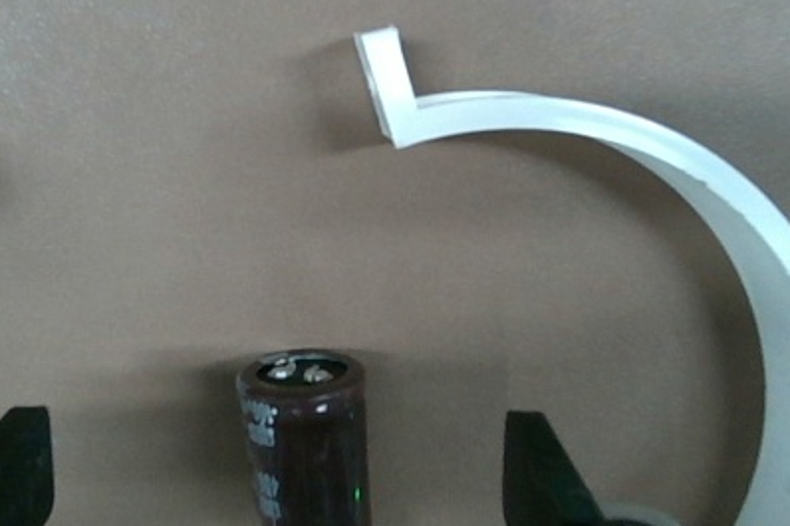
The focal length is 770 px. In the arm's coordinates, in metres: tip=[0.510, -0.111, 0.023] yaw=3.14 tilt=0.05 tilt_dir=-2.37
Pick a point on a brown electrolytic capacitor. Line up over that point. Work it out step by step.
Brown electrolytic capacitor: at (304, 493)
Where the gripper would land: (278, 447)
Error right in the picture ≈ 0.006 m
Error up in the picture ≈ -0.011 m
Picture right, in the arm's axes = (cos(yaw), sin(yaw)) = (cos(3.14), sin(3.14)) = (-1.000, 0.002)
Picture up, in the arm's axes = (-sin(yaw), cos(yaw)) = (-0.002, -1.000)
Move = error right × picture right + error up × picture up = 0.006 × (-1.000, 0.002) + (-0.011) × (-0.002, -1.000) = (-0.006, 0.011) m
Target = tip + move = (0.510, -0.111) + (-0.006, 0.011) = (0.504, -0.100) m
Length of the move = √((-0.006)² + 0.011²) = 0.013 m
Lined up before moving (within 0.02 m)? 0.013 < 0.02, so yes
